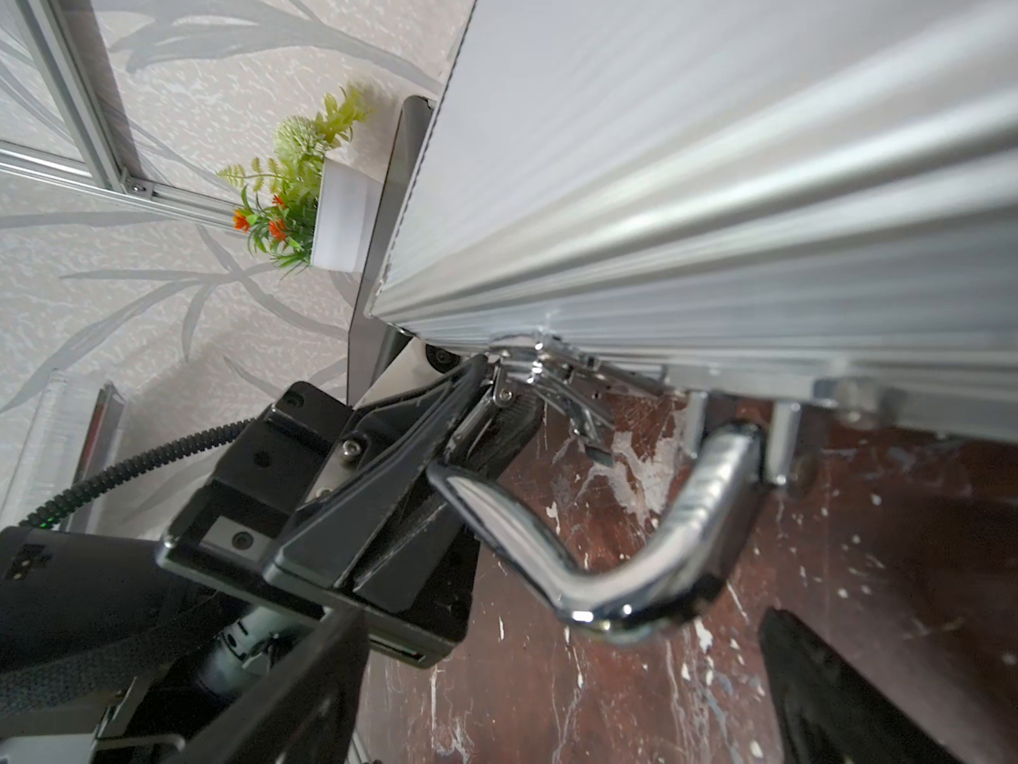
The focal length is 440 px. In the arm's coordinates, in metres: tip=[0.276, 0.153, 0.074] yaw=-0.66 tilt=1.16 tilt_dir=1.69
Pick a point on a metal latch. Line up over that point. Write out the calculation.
Metal latch: at (503, 391)
Going straight down, the gripper lands at: (754, 595)
Gap right in the picture ~ -0.029 m
Gap up in the picture ~ 0.055 m
Picture right, in the arm's axes = (cos(yaw), sin(yaw)) = (cos(-0.66), sin(-0.66)) = (0.790, -0.613)
Picture up, in the arm's axes = (-sin(yaw), cos(yaw)) = (0.613, 0.790)
Move = gap right * picture right + gap up * picture up = -0.029 * (0.790, -0.613) + 0.055 * (0.613, 0.790) = (0.011, 0.061) m
Goal = tip + move = (0.276, 0.153) + (0.011, 0.061) = (0.287, 0.214) m
Length of the move = sqrt(0.011**2 + 0.061**2) = 0.062 m
Lined up already (within 0.02 m)? 0.062 >= 0.02, so no
